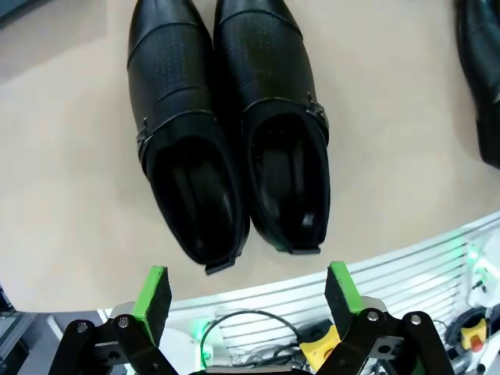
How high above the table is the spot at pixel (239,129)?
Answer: about 8.6 cm
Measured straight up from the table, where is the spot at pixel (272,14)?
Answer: about 4.4 cm
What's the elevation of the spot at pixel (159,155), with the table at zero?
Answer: about 9.4 cm
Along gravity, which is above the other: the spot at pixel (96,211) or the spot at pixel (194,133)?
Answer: the spot at pixel (194,133)
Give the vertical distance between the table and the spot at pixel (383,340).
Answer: about 22.4 cm
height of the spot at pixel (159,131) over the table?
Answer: about 9.4 cm
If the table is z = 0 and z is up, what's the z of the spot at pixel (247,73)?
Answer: about 7.6 cm
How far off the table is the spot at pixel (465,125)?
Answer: about 0.0 cm
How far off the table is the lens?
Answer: about 28.8 cm
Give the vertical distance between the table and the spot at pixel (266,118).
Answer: about 10.2 cm
